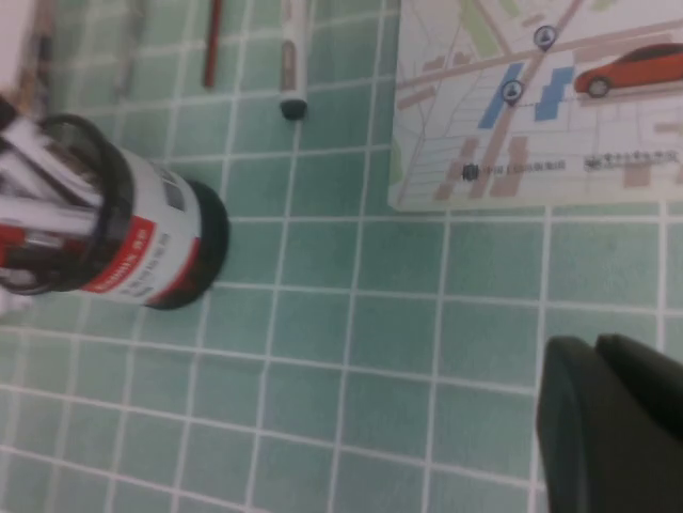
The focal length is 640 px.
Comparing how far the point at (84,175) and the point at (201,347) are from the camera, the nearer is the point at (84,175).
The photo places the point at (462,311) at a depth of 31 centimeters.
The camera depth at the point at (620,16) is 30 centimeters.
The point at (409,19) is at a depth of 35 centimeters.
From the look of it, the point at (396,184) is 33 centimeters from the camera.
